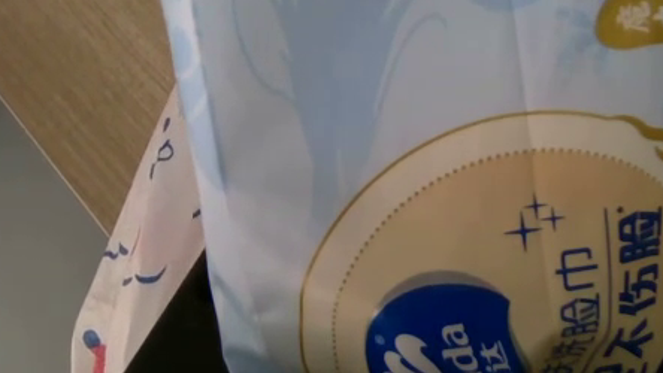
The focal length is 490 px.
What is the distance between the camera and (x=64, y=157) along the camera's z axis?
29.6 centimetres

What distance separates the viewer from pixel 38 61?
0.319 meters

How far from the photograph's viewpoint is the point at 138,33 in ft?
1.006

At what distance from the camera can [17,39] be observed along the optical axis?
327mm

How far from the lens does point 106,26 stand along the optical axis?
0.314 metres

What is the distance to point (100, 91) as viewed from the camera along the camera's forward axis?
0.303 metres
